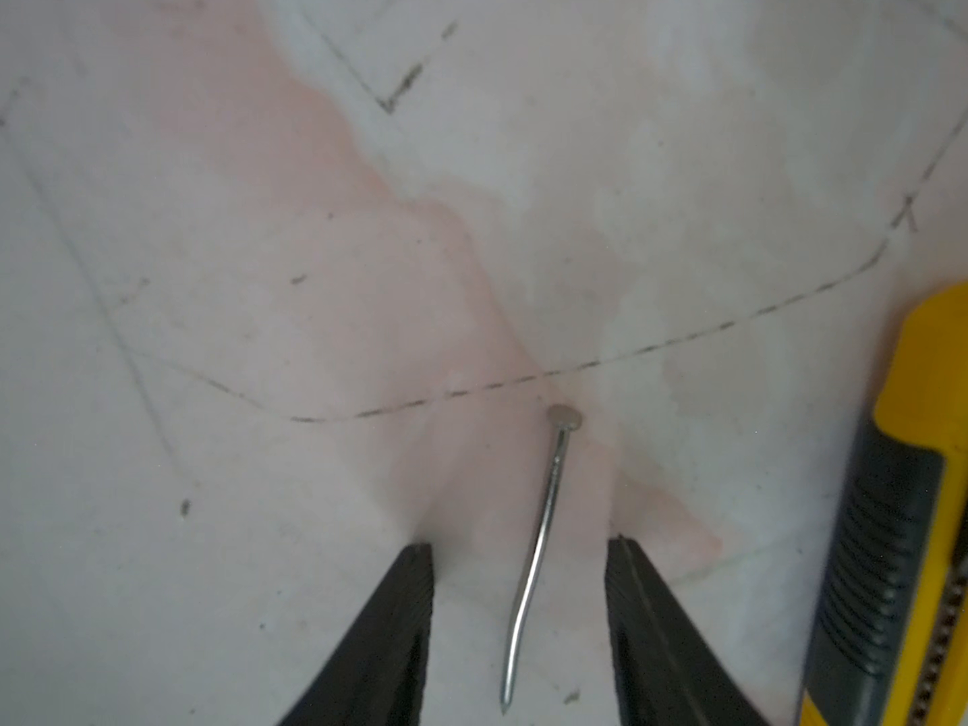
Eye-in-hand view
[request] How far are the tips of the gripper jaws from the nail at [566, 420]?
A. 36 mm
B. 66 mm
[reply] A
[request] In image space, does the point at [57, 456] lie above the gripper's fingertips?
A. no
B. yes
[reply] B
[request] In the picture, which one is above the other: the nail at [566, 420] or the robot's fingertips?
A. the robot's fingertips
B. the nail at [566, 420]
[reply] B
